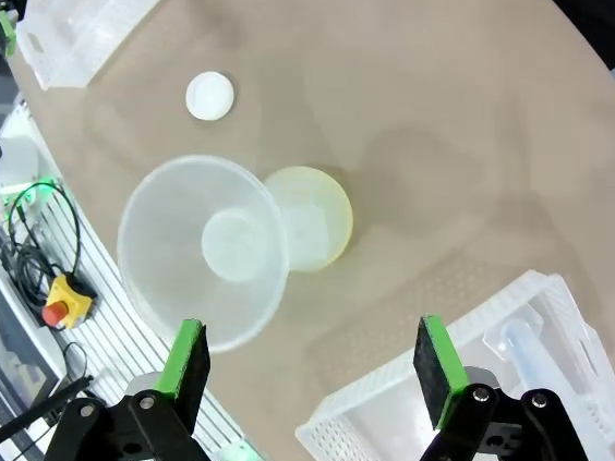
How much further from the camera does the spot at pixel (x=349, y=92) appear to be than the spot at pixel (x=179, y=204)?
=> 15.4 cm more distance.
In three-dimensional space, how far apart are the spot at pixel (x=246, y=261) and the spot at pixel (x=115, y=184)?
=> It comes to 31.0 cm.
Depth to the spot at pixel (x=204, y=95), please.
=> Approximately 40.3 cm.
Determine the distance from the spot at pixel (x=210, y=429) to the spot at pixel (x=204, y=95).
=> I'd say 57.2 cm.
